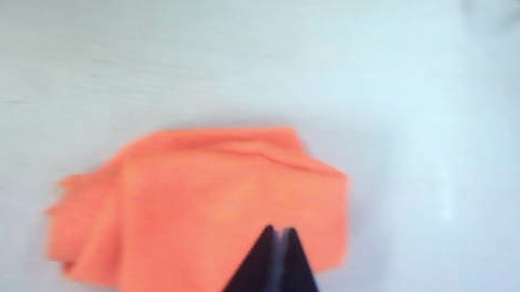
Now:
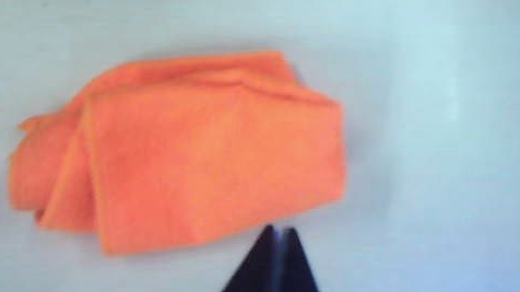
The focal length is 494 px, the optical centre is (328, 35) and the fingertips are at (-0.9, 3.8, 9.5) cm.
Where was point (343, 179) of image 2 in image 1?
[346, 245]
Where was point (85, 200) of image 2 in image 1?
[114, 254]
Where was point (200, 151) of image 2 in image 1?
[221, 213]
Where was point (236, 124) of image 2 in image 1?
[254, 190]
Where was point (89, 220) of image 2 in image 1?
[115, 273]
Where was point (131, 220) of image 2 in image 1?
[153, 275]
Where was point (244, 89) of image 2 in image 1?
[263, 158]
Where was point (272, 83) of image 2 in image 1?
[288, 155]
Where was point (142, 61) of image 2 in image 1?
[173, 131]
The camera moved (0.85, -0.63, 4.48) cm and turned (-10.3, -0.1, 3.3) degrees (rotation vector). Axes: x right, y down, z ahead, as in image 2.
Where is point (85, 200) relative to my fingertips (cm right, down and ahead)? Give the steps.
Match in image 1: (114, 254)
Lens distortion: small
With the camera's turn undone = (114, 254) rotated by (10.3, 0.1, -3.3) degrees = (138, 165)
Shift in x = 138 - 85 = 53 px
Pixels from centre = 138 - 328 = -190 px
Depth = (focal length * move right - pixels from centre * move ahead) / shift = (494 * 0.85 - (-190) * 4.48) / 53 = (419.9 - (-851.2)) / 53 = 1271.1 / 53 = 24.0 cm
Right of the camera = (x - centre x) * depth / focal length = (85 - 328) * 24.0 / 494 = -11.8 cm
Down from the camera = (y - centre y) * depth / focal length = (200 - 35) * 24.0 / 494 = 8.0 cm
From the fingertips = (right, down, depth) - fingertips = (-11.8, 8.0, 24.0) - (-0.9, 3.8, 9.5) = (-10.9, 4.2, 14.5) cm
Is that point where the fingertips would close? no
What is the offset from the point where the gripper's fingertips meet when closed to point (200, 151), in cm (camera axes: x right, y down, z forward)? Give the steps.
Match in image 1: (221, 213)
Lens distortion: small
With the camera's turn undone = (221, 213) rotated by (10.3, 0.1, -3.3) degrees = (234, 123)
Shift in x = 234 - 200 = 34 px
Pixels from centre = 234 - 328 = -94 px
Depth = (focal length * move right - pixels from centre * move ahead) / shift = (494 * 0.85 - (-94) * 4.48) / 34 = (419.9 - (-421.12)) / 34 = 841.02 / 34 = 24.7 cm
Right of the camera = (x - centre x) * depth / focal length = (200 - 328) * 24.7 / 494 = -6.4 cm
Down from the camera = (y - centre y) * depth / focal length = (151 - 35) * 24.7 / 494 = 5.8 cm
From the fingertips = (right, down, depth) - fingertips = (-6.4, 5.8, 24.7) - (-0.9, 3.8, 9.5) = (-5.5, 2.0, 15.2) cm
Is that point where the fingertips would close? no
